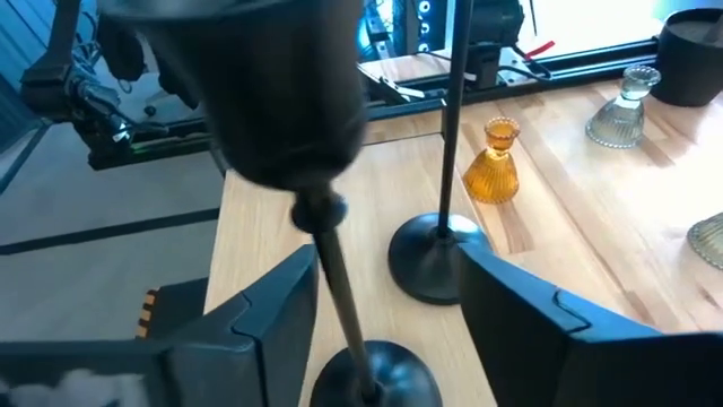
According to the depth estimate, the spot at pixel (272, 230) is 28 centimeters from the camera.
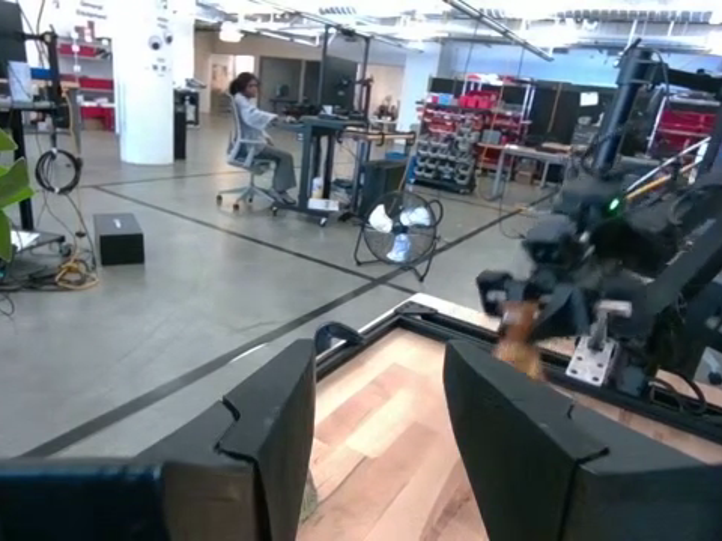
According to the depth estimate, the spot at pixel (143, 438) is 186 centimeters from the camera.
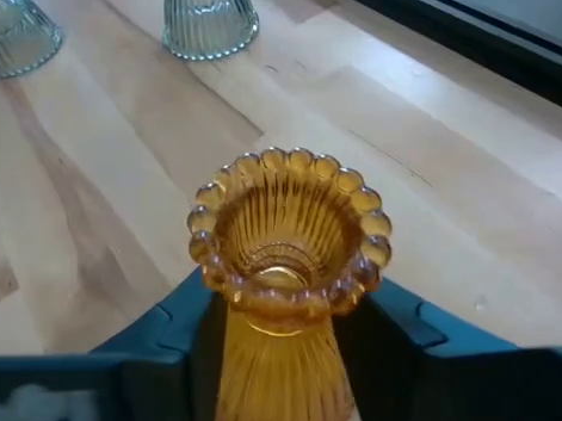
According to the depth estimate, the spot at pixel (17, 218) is 19 centimeters from the camera.
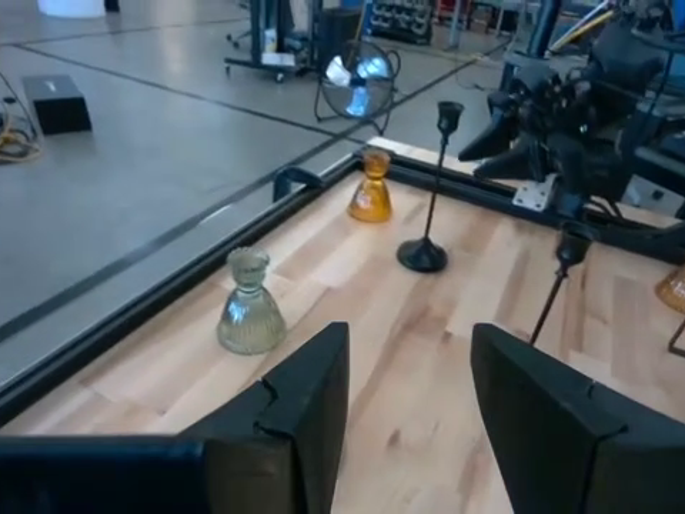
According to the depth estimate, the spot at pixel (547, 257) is 63 centimeters from the camera.
